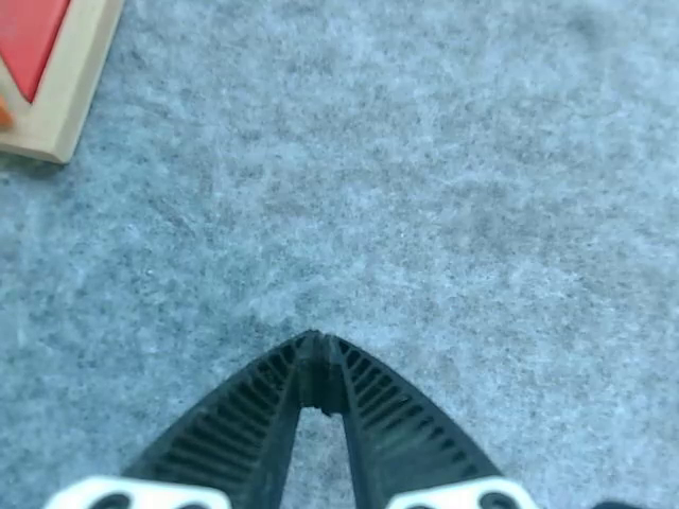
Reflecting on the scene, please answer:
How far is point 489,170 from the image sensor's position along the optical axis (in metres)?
0.144

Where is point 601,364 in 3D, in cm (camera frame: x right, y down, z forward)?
(7.1, 3.1, 13.7)

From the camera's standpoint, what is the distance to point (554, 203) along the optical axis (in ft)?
0.470

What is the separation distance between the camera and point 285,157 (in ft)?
0.470

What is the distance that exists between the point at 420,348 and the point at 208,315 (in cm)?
6.1

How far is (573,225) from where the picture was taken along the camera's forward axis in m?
0.142

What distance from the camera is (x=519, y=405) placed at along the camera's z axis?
0.441ft

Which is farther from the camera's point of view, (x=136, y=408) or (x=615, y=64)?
(x=615, y=64)

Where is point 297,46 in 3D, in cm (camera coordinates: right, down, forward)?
(-1.7, -6.5, 15.0)

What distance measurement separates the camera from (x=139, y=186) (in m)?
0.141

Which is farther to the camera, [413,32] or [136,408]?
[413,32]

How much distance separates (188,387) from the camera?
132 mm

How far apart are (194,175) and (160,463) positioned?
0.086 meters

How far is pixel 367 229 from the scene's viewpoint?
14.1 centimetres

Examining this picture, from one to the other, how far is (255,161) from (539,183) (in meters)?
0.085

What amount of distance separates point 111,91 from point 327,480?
0.130 meters

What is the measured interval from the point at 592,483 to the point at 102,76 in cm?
18.5

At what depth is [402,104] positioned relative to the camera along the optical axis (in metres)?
0.147

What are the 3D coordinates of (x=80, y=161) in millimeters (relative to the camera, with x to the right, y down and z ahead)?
(-80, -28, 142)

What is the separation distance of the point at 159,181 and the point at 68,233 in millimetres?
29
